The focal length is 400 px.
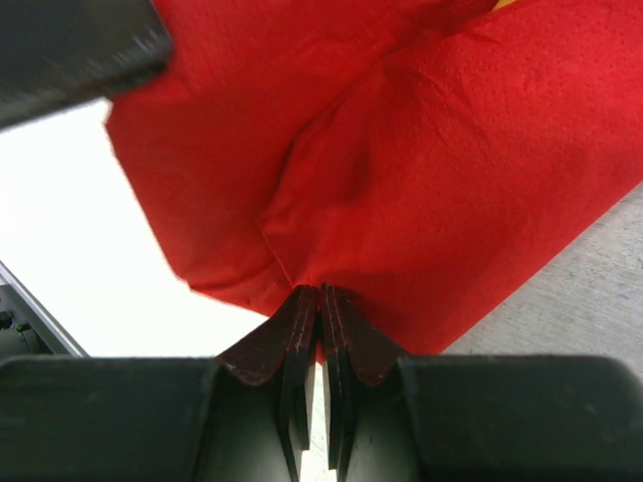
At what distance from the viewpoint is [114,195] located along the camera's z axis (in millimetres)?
256

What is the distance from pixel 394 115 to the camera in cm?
11.6

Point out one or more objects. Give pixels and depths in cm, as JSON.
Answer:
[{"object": "napkin", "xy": [432, 201], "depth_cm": 11.5}]

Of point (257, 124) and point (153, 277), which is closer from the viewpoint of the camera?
point (257, 124)

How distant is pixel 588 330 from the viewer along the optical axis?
10.6 cm

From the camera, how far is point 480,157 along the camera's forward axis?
10.6cm

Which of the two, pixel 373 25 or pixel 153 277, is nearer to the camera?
pixel 373 25

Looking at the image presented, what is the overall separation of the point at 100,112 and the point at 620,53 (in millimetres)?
270

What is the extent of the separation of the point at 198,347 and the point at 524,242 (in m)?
0.175

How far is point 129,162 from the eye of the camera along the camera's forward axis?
103mm

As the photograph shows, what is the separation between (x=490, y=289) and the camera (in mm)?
117

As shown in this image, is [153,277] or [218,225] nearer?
[218,225]

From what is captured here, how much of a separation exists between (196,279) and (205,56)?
7.3cm

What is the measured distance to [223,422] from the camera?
3.7 cm

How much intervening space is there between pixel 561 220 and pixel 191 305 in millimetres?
180

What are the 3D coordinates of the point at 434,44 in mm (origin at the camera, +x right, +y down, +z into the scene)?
(31, -53, 106)

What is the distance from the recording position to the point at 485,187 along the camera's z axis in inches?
4.24

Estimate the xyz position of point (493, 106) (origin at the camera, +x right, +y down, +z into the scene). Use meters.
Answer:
(0.045, -0.034, 0.102)
